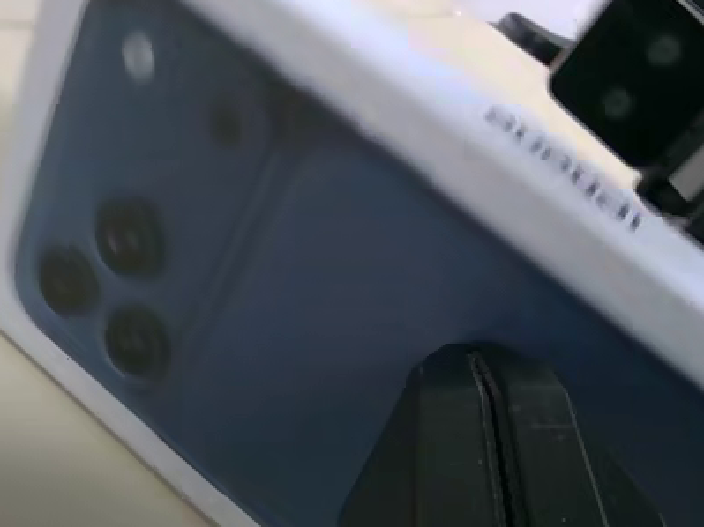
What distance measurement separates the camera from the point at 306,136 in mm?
103

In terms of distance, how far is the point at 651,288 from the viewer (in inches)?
3.44

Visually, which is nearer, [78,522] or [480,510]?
[480,510]

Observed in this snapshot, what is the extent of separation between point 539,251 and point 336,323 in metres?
0.03

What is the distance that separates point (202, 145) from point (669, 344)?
0.07m

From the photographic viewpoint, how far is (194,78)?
0.11m

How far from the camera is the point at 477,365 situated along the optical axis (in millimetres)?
83

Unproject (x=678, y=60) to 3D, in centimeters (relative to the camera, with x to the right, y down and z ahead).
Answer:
(8.3, -5.2, 17.3)

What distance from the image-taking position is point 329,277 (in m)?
0.11

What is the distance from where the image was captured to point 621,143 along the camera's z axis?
0.604 ft

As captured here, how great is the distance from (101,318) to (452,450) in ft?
0.29

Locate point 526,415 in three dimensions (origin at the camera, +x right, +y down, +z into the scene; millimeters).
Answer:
(18, 16, 70)

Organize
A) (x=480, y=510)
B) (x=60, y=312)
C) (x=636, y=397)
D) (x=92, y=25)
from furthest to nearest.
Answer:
(x=60, y=312) > (x=92, y=25) > (x=636, y=397) > (x=480, y=510)

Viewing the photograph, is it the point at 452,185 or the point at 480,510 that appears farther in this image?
the point at 452,185

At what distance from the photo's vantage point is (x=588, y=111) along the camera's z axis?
0.19 m

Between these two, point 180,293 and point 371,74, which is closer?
point 371,74

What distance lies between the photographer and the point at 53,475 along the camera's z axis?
122mm

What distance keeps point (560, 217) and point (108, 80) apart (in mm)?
72

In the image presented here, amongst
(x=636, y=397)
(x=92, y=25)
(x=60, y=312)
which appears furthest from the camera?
(x=60, y=312)

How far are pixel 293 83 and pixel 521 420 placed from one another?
0.06 meters

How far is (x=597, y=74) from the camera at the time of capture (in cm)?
18.5

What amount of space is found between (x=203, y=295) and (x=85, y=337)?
31 millimetres

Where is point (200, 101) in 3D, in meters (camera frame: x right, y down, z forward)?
(-0.023, -0.024, 0.109)
